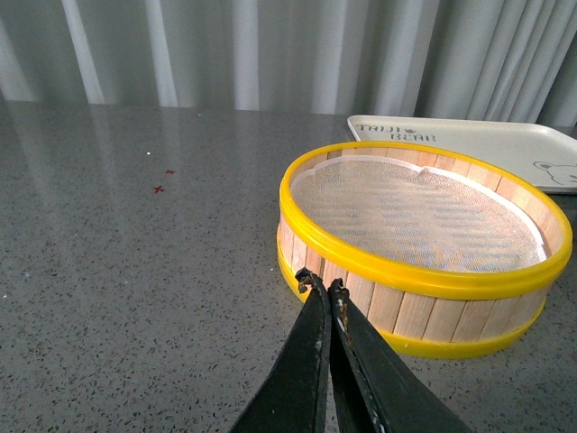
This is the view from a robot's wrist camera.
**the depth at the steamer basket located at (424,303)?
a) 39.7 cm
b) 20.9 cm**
b

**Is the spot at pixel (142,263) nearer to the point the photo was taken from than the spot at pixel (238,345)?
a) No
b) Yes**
a

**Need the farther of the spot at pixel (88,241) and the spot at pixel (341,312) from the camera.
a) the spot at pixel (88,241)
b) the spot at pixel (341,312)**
a

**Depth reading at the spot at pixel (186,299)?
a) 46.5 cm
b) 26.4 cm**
b

